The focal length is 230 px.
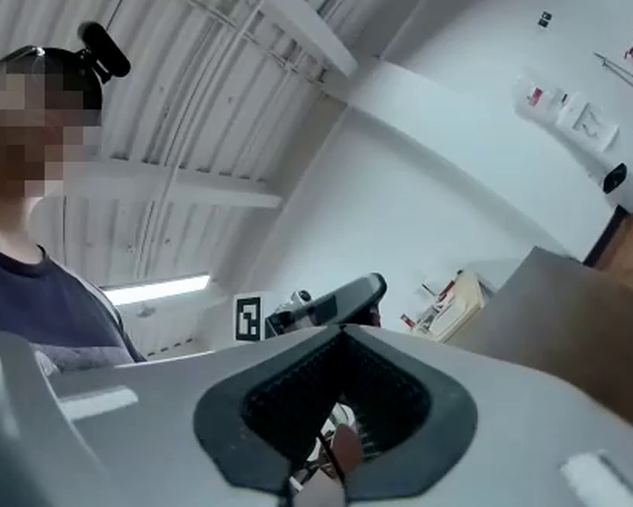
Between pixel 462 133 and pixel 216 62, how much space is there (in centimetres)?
196.8

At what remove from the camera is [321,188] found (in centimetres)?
241.3

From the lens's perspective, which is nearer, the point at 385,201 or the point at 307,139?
the point at 385,201

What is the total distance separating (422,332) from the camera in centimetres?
128.9

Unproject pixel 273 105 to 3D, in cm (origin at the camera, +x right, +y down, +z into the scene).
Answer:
(-45.2, -140.2, 195.9)

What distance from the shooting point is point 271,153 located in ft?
7.966

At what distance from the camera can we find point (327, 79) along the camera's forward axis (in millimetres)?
1976

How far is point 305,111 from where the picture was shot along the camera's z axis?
226.3 centimetres

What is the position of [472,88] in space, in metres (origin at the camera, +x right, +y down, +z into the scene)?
(1.352, -1.416, 1.437)

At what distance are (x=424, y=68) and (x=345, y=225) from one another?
1760 millimetres

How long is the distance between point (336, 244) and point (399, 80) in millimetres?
1689

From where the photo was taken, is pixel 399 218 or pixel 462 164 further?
pixel 399 218

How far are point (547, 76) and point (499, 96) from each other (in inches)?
20.28

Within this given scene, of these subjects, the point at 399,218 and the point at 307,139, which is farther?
the point at 307,139

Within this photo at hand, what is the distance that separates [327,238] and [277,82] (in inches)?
63.90

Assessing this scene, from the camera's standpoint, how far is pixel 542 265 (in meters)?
0.529

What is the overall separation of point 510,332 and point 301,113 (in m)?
2.566

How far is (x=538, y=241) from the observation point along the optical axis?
1.384 meters

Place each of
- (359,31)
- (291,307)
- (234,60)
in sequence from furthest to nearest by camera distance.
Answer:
1. (359,31)
2. (234,60)
3. (291,307)

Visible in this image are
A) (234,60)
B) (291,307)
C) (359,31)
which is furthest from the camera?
(359,31)

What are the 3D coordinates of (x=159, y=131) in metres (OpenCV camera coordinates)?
(-1.236, -0.872, 1.479)

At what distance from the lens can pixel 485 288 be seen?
1616 mm

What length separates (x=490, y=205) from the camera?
1.566 metres
